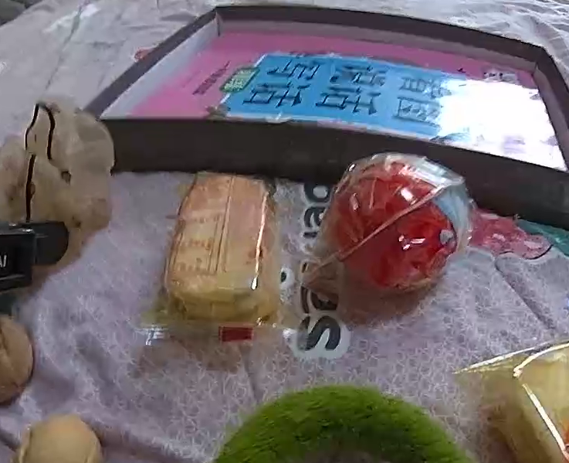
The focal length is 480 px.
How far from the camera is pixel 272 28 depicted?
1.389 ft

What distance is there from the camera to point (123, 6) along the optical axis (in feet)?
1.849

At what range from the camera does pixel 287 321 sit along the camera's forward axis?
173 mm

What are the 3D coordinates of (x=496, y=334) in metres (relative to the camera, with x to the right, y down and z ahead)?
(0.078, 0.036, 0.159)

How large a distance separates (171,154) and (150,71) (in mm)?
118

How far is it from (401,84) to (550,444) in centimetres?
28.9

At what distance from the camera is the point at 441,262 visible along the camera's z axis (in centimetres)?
16.0

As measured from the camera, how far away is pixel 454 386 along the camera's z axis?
5.61 inches

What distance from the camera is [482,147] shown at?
0.893 ft

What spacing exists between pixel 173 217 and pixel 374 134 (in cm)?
10.5

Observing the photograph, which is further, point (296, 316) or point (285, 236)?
point (285, 236)

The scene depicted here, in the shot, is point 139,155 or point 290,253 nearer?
point 290,253

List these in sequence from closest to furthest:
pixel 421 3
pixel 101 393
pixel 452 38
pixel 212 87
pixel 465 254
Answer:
pixel 101 393, pixel 465 254, pixel 212 87, pixel 452 38, pixel 421 3

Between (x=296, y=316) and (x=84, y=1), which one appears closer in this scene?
(x=296, y=316)

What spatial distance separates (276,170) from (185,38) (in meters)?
0.202

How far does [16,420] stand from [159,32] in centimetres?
42.0

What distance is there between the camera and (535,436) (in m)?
0.106

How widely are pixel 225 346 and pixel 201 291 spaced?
25 mm

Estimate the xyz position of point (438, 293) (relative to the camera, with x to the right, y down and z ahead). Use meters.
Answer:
(0.060, 0.023, 0.179)

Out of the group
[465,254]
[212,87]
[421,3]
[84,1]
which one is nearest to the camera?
[465,254]

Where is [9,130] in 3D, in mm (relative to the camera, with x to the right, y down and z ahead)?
(-217, -93, 326)

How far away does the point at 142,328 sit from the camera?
17.4 centimetres

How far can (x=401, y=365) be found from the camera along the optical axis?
15.1 cm
